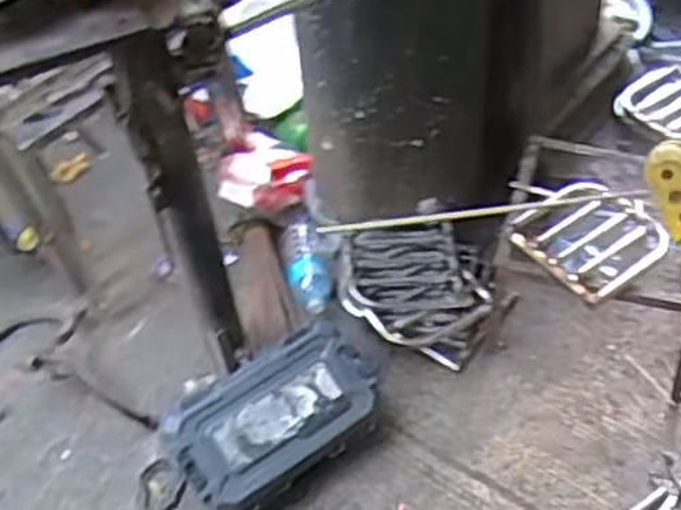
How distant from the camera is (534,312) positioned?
6.161ft

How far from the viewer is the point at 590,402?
68.81 inches

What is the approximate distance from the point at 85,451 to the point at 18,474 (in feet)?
0.41

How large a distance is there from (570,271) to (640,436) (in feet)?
1.23

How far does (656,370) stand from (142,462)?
103.9cm

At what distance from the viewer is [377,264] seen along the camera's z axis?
1893mm

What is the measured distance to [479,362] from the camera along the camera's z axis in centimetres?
183.0

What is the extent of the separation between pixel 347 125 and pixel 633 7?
3.787 ft

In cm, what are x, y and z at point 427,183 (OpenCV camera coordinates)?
(18.5, -15.2, 190.3)

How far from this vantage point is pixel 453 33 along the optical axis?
168.7cm

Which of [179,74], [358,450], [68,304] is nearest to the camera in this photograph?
[179,74]

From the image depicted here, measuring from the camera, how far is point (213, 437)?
1577 millimetres

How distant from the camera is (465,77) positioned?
1.79 metres

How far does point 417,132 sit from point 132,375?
30.78 inches

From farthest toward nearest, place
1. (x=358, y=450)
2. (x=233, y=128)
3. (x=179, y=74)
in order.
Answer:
(x=233, y=128), (x=358, y=450), (x=179, y=74)

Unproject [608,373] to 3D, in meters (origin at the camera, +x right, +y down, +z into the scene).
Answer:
(0.548, 0.242, 1.788)

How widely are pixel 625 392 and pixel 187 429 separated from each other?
33.52 inches

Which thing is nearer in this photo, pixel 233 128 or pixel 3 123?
pixel 3 123

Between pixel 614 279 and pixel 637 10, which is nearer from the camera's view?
pixel 614 279

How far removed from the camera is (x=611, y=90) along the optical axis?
222.9cm

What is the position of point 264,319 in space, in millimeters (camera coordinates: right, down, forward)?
(-162, 141, 1962)

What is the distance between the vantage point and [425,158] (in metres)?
1.85

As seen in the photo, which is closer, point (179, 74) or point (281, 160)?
point (179, 74)
